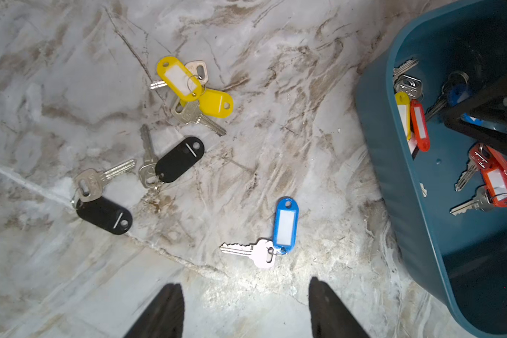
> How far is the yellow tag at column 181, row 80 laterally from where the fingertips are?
5.8 centimetres left
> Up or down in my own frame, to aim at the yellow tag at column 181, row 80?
up
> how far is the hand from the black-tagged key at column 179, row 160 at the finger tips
14.8 centimetres
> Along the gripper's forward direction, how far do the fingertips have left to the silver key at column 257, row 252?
10.8 centimetres
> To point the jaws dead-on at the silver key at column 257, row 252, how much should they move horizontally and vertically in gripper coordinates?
0.9 centimetres right, then 9.4 centimetres down
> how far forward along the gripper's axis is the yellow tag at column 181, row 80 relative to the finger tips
15.8 centimetres
